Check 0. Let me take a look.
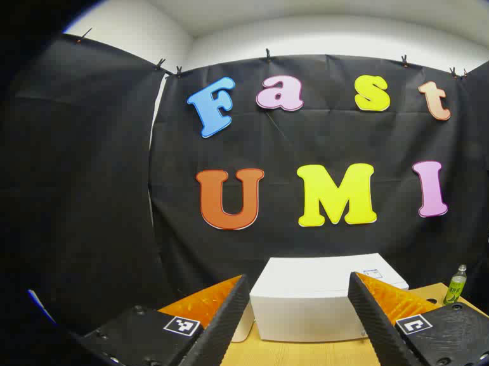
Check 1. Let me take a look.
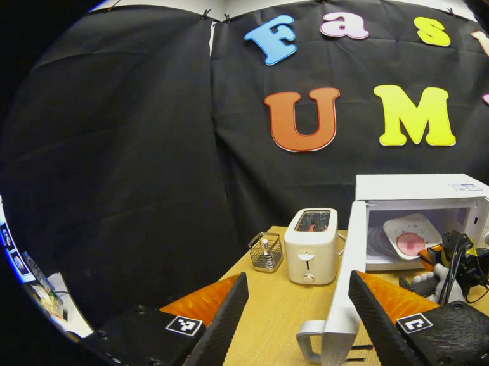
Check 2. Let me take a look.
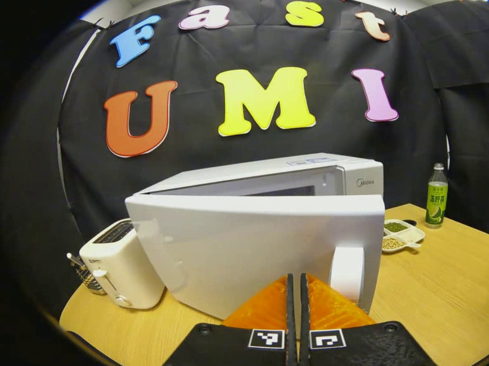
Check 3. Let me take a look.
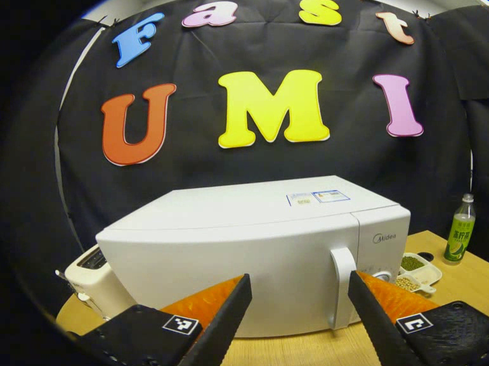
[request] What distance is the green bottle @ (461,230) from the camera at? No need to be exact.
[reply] The green bottle @ (461,230) is at a depth of 236 millimetres.
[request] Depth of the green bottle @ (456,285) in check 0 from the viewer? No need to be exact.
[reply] The camera is separated from the green bottle @ (456,285) in check 0 by 286 millimetres.
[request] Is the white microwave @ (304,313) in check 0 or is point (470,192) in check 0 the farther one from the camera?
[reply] Depth comparison of the white microwave @ (304,313) in check 0 and point (470,192) in check 0: the farther is point (470,192) in check 0.
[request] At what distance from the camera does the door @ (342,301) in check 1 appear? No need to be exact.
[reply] The door @ (342,301) in check 1 appears at a camera distance of 138 millimetres.
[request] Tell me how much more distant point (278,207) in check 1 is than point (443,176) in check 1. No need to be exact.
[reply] Compared with point (443,176) in check 1, point (278,207) in check 1 is farther from the lens by 455 millimetres.
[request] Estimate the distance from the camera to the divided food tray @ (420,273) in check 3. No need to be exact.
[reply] The depth of the divided food tray @ (420,273) in check 3 is 274 millimetres.
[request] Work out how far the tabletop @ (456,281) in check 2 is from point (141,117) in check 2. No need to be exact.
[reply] A straight line from the tabletop @ (456,281) in check 2 to point (141,117) in check 2 would be 1004 millimetres long.
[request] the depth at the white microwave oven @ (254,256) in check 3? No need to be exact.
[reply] The z-distance from the camera to the white microwave oven @ (254,256) in check 3 is 190 millimetres.
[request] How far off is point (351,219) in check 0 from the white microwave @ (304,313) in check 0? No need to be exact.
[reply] The distance of the white microwave @ (304,313) in check 0 from point (351,219) in check 0 is about 516 millimetres.
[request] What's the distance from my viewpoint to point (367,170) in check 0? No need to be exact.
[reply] The estimated depth of point (367,170) in check 0 from the camera is 741 millimetres.
